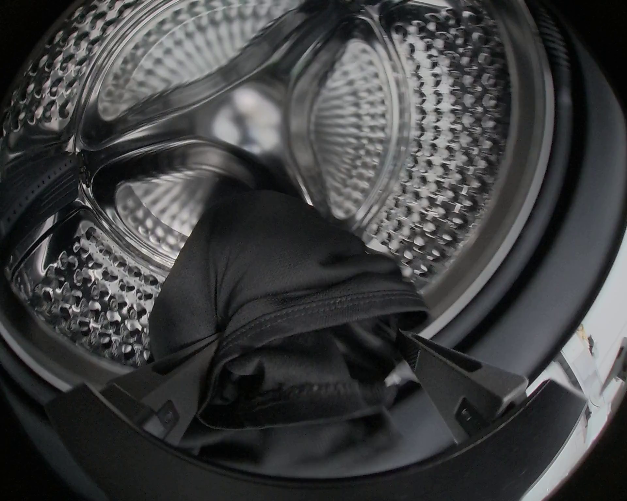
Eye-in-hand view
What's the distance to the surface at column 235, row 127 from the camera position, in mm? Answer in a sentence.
Looking through the camera, the surface at column 235, row 127 is about 153 mm away.
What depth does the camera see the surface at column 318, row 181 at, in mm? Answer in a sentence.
The distance between the lens and the surface at column 318, row 181 is 230 mm.
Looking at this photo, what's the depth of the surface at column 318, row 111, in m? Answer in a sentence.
Seen from the camera, the surface at column 318, row 111 lies at a depth of 0.168 m.
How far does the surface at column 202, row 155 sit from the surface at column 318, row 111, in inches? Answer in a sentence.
distance from the surface at column 318, row 111 to the surface at column 202, row 155 is roughly 5.8 in
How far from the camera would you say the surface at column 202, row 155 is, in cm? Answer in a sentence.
From where the picture was taken, the surface at column 202, row 155 is about 16.3 cm away.
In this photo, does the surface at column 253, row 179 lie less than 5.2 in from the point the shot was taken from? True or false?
false
